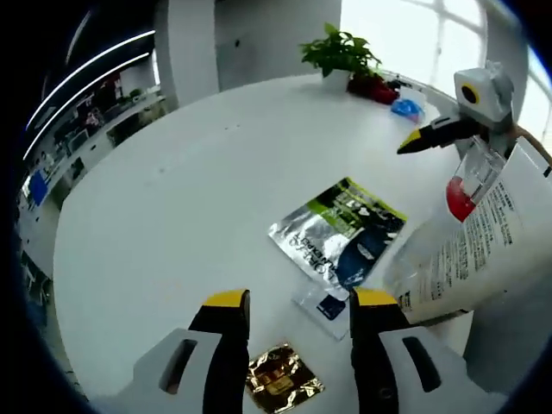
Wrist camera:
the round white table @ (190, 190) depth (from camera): 26.7 cm
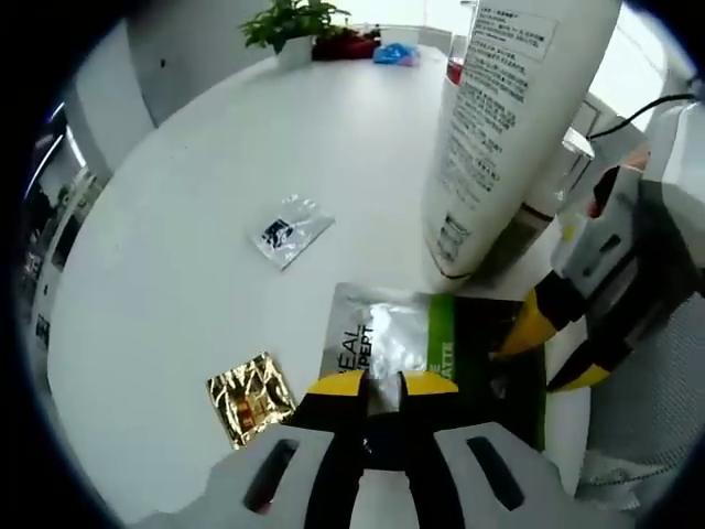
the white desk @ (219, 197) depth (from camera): 21.1 cm
